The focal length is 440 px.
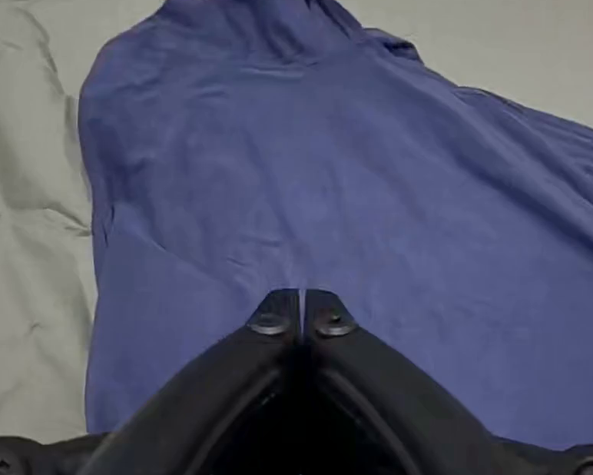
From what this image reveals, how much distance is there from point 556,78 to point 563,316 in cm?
26.3

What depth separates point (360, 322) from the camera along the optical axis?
0.239m

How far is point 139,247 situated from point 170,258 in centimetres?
1.8

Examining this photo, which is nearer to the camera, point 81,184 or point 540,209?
point 81,184

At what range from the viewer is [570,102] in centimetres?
36.4

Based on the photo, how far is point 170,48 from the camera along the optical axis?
0.966 feet

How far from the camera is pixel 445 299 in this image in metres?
0.253

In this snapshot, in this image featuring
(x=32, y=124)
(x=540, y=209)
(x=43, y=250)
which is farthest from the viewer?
(x=540, y=209)

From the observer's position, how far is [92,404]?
0.189 metres

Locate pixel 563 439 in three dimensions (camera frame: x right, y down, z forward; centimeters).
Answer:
(15.2, 13.3, 22.0)

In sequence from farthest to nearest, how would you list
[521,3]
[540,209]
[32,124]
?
[521,3] → [540,209] → [32,124]

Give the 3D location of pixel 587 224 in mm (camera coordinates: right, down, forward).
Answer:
(218, 4, 288)

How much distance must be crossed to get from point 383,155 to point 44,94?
0.800 feet

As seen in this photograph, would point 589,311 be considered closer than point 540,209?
Yes

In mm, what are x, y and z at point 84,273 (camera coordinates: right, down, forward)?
(-113, 25, 223)

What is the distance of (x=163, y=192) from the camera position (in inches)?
9.53

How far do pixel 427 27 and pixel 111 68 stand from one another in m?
0.297

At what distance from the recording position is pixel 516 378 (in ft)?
0.773

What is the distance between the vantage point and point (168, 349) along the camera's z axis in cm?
20.7

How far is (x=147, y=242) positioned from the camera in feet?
0.749

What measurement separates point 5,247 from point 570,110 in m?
0.469

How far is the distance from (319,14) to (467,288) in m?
0.239

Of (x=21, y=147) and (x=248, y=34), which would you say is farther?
(x=248, y=34)
